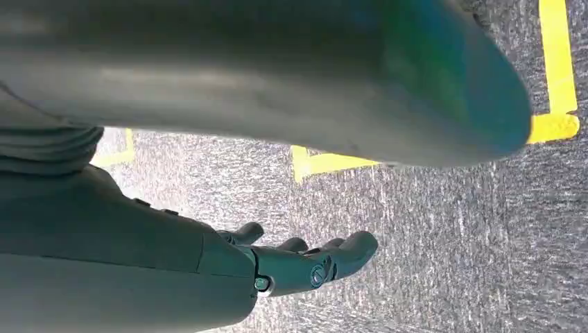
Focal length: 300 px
1. From where this photo was taken, how far away is the spot at [211, 212]? Give it in centimetres.
122.8 cm
2. Camera distance of the spot at [449, 214]? Give it in centimetres.
65.7 cm
3. Estimate depth: the spot at [525, 27]. Give it in centimetres.
58.7 cm
4. How much distance separates the camera from the spot at [489, 260]? Give it in centimetres.
60.5 cm
5. Tell me the distance from the camera to the spot at [535, 272]. Give it in centimetres.
55.8 cm
6. What's the spatial distance between the spot at [449, 214] and the spot at [535, 272]? Give it in centimetres.
17.7 cm
7. Estimate how far from the lens the spot at [292, 155] is. Give it in centimetres.
96.4 cm
8. Camera distance of the spot at [538, 188]? Give it in centimetres.
56.2 cm
